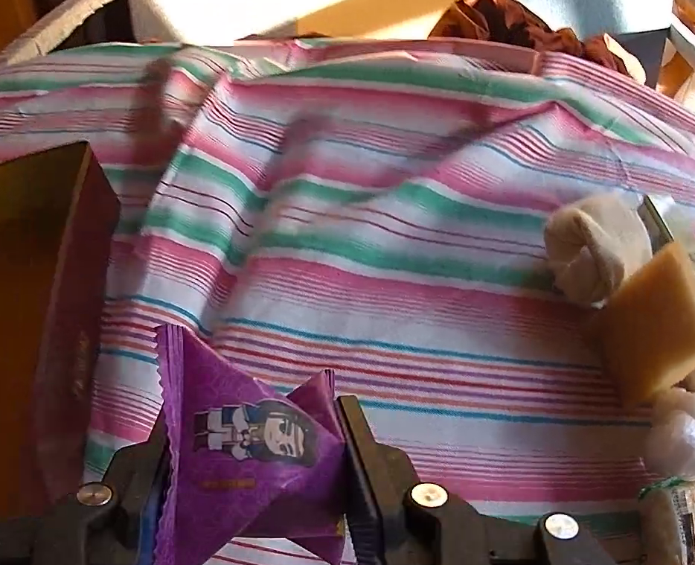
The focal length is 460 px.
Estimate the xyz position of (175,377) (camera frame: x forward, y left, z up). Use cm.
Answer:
(9.5, 3.8, -2.1)

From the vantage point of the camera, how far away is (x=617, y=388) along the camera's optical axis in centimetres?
21.2

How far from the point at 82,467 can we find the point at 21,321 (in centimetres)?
10.8

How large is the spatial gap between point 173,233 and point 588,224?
0.23m

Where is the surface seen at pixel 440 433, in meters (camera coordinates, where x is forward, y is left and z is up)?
(0.196, -0.044, -0.067)

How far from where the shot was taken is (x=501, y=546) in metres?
0.07

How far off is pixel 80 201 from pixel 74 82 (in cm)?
27.9

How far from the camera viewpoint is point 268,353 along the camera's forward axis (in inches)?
8.30

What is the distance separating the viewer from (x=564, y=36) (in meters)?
0.49

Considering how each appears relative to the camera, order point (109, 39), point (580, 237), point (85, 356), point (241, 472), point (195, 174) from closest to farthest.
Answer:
point (241, 472), point (85, 356), point (580, 237), point (195, 174), point (109, 39)

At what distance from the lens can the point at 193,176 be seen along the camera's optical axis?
264mm

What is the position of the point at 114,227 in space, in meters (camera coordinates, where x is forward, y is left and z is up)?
(0.256, 0.143, 0.035)

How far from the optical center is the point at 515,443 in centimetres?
19.5

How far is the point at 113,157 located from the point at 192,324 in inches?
6.78

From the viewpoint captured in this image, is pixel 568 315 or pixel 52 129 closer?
pixel 568 315

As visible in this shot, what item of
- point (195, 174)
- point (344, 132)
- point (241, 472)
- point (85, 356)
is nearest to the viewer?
point (241, 472)

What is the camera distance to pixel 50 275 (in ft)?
0.79

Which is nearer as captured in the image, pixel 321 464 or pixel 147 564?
pixel 147 564

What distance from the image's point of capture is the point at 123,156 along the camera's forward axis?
0.30m

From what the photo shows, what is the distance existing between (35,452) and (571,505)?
0.750 ft

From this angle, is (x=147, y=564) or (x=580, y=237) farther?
(x=580, y=237)

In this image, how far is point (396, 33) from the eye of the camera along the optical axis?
2.550 ft

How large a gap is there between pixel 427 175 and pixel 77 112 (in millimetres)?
317
